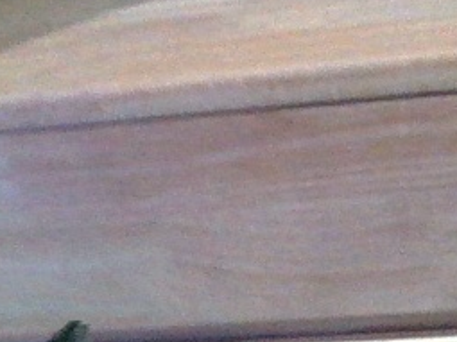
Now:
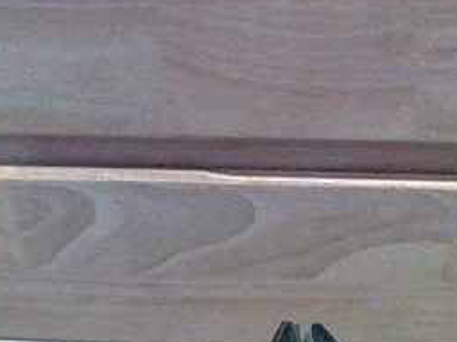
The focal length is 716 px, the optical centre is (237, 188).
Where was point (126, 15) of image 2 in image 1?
[131, 228]
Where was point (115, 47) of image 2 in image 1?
[125, 256]
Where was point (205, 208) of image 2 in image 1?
out of view
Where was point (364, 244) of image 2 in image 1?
out of view
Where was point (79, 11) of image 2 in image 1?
[84, 229]
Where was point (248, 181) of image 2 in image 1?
out of view
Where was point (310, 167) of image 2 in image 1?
[339, 335]
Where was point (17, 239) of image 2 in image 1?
out of view
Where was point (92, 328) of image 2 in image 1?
out of view
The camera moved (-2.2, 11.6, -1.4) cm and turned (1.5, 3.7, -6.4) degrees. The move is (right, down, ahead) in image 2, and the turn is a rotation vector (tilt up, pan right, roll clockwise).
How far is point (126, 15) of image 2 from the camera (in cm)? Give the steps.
In image 1: (131, 228)
Lens distortion: small
Without the rotation = (131, 228) rotated by (-1.5, -3.7, 6.4) degrees = (78, 233)
Shift in y = 233 - 15 = 218 px
Pixels from centre = 233 - 188 = 45 px
Depth = (focal length * move down - pixels from centre * move ahead) / shift = (716 * 11.6 - 45 * (-1.4)) / 218 = (8305.6 - (-63)) / 218 = 8368.6 / 218 = 38.4 cm
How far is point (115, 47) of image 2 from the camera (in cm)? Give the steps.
In image 1: (125, 256)
Lens distortion: small
Without the rotation = (125, 256) rotated by (-1.5, -3.7, 6.4) degrees = (69, 260)
Shift in y = 260 - 47 = 213 px
Pixels from centre = 260 - 188 = 72 px
Depth = (focal length * move down - pixels from centre * move ahead) / shift = (716 * 11.6 - 72 * (-1.4)) / 213 = (8305.6 - (-100.8)) / 213 = 8406.4 / 213 = 39.5 cm
